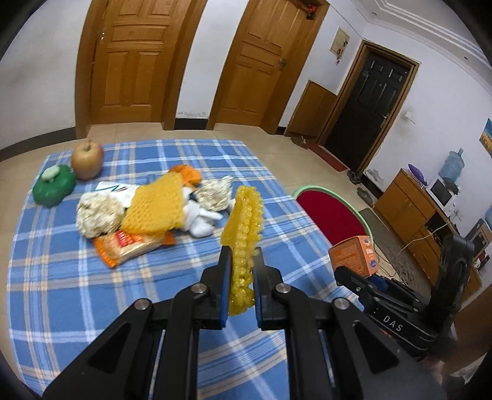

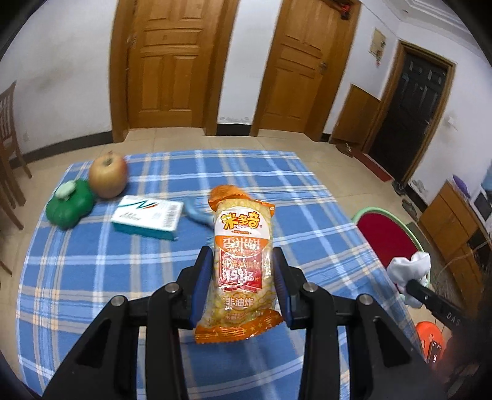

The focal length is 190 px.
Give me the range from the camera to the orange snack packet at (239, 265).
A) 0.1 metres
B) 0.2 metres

A) 0.1 metres

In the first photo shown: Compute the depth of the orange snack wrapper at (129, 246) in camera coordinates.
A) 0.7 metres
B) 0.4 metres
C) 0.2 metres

C) 0.2 metres

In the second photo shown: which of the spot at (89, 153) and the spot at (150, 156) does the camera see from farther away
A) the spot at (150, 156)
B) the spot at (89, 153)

B) the spot at (89, 153)

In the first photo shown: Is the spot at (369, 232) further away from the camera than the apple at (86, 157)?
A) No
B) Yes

B) Yes

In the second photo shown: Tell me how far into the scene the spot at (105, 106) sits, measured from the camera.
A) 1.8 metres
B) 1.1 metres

B) 1.1 metres

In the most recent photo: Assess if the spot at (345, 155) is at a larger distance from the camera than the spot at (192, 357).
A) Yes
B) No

A) Yes

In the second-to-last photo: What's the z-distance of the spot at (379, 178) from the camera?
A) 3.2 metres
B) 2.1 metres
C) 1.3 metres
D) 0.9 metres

B) 2.1 metres

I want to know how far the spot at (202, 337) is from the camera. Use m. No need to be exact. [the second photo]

0.1 metres

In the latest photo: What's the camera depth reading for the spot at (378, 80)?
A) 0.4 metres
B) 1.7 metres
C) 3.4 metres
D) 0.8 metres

B) 1.7 metres

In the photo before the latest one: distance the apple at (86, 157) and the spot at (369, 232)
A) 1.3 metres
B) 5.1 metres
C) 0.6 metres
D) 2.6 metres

C) 0.6 metres

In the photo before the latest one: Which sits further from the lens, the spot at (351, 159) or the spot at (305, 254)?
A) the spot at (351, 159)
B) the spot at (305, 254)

A) the spot at (351, 159)

